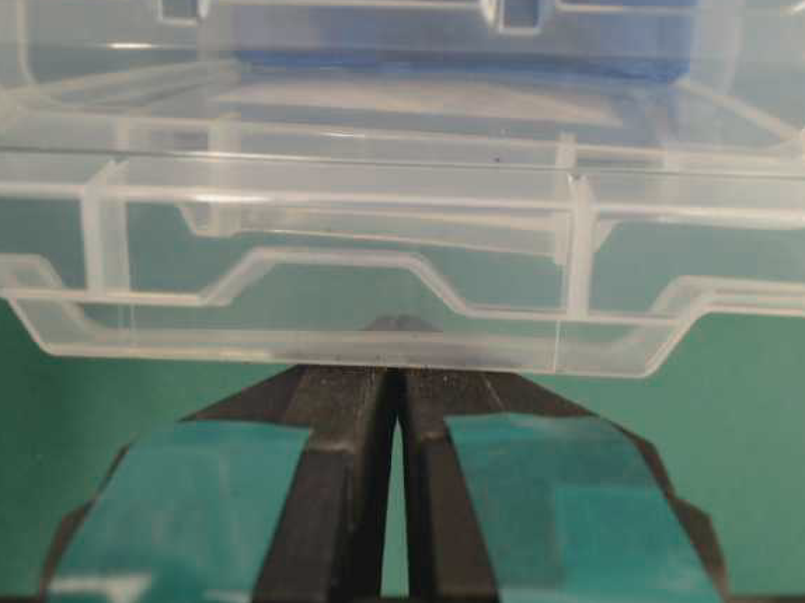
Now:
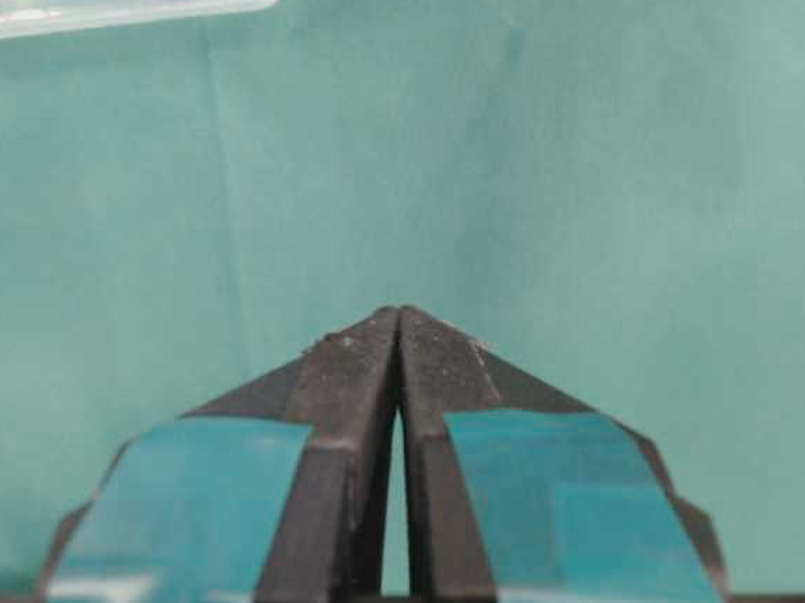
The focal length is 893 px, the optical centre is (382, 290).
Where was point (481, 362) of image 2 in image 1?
on the gripper
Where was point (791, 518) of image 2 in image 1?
out of view
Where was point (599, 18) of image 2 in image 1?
out of view
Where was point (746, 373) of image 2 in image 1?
out of view
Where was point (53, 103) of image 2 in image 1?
out of view
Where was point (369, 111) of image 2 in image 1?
out of view
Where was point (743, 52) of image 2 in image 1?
out of view
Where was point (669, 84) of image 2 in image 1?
out of view
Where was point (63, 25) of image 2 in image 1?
out of view
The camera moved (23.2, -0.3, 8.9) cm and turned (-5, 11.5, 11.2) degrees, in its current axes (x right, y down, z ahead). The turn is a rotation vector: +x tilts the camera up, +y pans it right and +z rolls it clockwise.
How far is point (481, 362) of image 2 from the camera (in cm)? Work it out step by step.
In image 1: it moves with the camera, so can't triangulate
Depth ≈ 11.4 cm
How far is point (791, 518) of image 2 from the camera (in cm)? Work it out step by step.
In image 1: out of view, so can't triangulate
Depth ≈ 34.4 cm
